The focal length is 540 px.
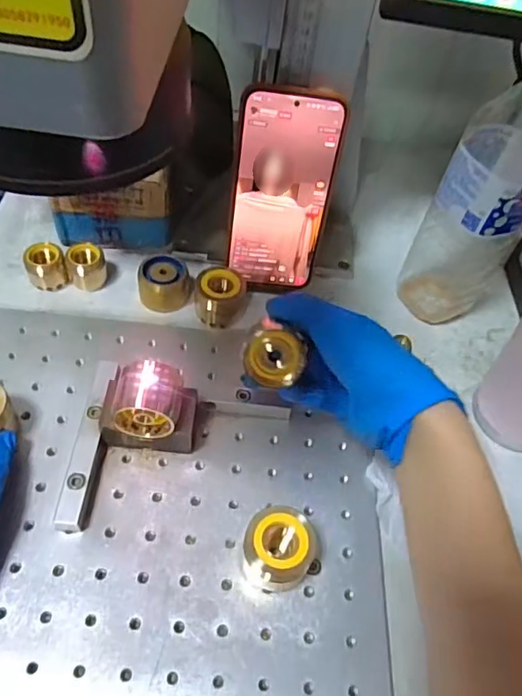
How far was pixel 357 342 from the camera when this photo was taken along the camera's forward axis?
0.318m

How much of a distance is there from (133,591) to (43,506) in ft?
0.260

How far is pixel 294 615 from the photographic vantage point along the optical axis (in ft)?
1.044

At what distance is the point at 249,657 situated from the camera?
30.4cm

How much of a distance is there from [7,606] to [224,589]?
12.3cm

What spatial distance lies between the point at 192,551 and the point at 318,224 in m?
0.263

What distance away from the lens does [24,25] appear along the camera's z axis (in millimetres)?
97

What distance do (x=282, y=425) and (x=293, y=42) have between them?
0.856 feet

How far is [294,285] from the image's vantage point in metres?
0.478

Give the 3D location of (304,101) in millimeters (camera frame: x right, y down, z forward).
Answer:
(30, -171, 376)

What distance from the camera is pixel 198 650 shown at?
0.996 ft

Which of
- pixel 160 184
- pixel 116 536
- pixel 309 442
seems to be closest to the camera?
pixel 116 536

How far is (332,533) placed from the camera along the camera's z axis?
1.151 feet

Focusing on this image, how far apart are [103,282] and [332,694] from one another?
344 millimetres

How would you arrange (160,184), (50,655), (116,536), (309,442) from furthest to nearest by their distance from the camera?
(160,184)
(309,442)
(116,536)
(50,655)

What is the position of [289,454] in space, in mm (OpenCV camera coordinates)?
(20, 75, 383)

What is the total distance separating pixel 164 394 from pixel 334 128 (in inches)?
8.80

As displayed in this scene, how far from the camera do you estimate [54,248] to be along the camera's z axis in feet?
1.459

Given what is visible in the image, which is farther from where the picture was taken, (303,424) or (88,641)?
(303,424)

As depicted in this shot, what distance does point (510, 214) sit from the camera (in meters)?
0.377

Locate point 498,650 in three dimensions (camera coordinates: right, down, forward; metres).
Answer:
(0.116, 0.148, 0.265)

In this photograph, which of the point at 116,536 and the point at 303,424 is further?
the point at 303,424

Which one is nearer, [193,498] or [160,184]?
[193,498]
